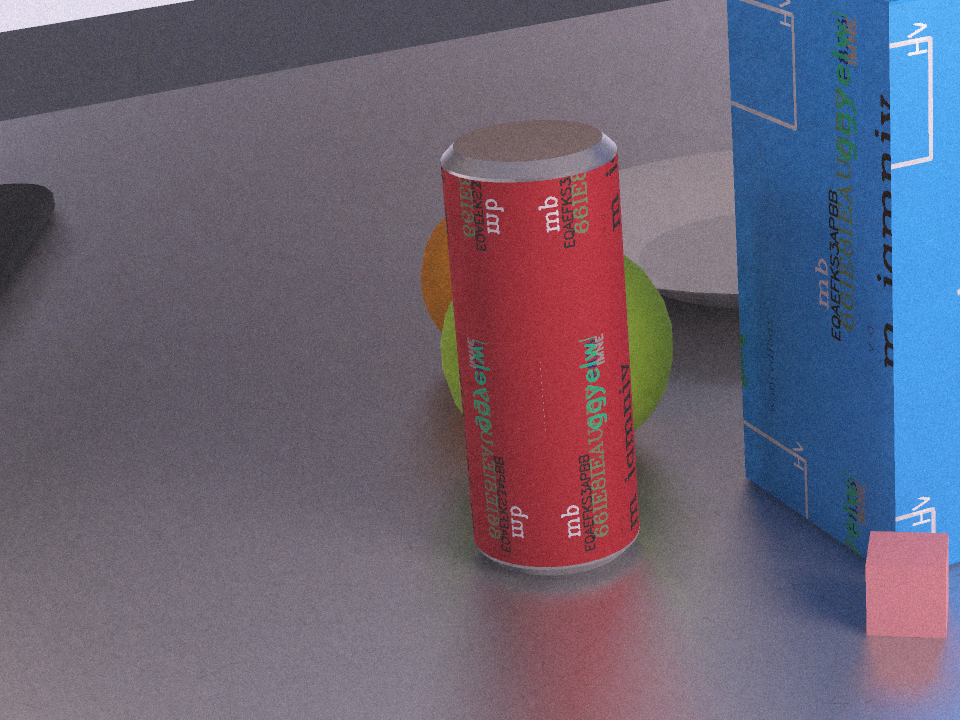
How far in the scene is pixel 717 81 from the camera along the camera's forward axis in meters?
1.25

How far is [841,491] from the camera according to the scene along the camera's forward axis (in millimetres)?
693

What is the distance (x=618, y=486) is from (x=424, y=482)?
10.0cm

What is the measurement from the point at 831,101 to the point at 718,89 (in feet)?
1.93

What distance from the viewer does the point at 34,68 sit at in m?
4.79

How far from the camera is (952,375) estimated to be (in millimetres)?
659

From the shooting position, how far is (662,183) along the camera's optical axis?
40.21 inches

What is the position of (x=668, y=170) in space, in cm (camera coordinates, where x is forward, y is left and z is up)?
(102.9, -8.7, 8.7)

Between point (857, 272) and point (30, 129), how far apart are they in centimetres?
72.0

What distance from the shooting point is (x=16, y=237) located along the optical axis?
1.04m

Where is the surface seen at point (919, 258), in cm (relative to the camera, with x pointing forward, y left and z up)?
(64.1, -12.6, 2.9)

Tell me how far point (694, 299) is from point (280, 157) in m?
0.34

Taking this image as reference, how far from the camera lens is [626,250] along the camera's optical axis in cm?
96.5

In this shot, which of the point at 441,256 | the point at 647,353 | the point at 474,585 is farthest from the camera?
the point at 441,256

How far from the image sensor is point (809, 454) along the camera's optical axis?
707mm

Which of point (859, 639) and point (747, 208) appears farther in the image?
point (747, 208)

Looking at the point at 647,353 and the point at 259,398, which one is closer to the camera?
the point at 647,353
